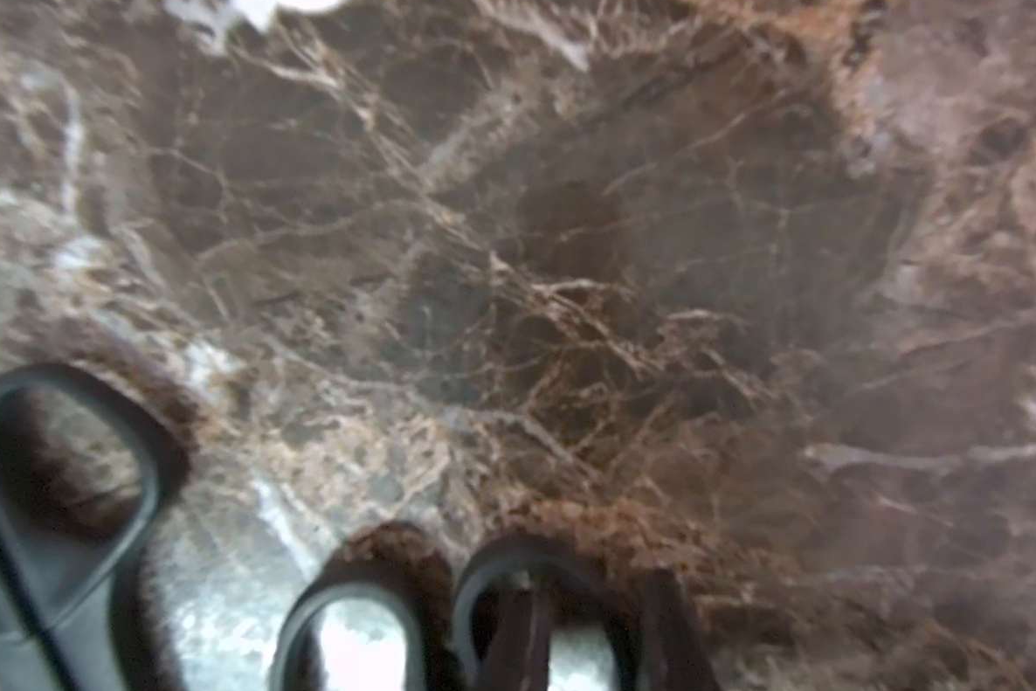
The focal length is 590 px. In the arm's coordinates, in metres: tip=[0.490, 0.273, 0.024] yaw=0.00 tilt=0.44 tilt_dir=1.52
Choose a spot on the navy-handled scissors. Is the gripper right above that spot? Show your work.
Navy-handled scissors: at (33, 613)
Where the gripper would land: (611, 609)
Offset right in the picture ≈ -0.092 m
Offset up in the picture ≈ 0.002 m
Picture right, in the arm's axes = (cos(yaw), sin(yaw)) = (cos(0.00), sin(0.00)) = (1.000, 0.000)
Picture up, in the arm's axes = (-sin(yaw), cos(yaw)) = (0.000, 1.000)
Move = offset right × picture right + offset up × picture up = -0.092 × (1.000, 0.000) + 0.002 × (0.000, 1.000) = (-0.092, 0.002) m
Goal = tip + move = (0.490, 0.273) + (-0.092, 0.002) = (0.398, 0.275) m
Distance to move = √((-0.092)² + 0.002²) = 0.092 m
Lined up (within 0.02 m)? 0.092 ≥ 0.02, so no
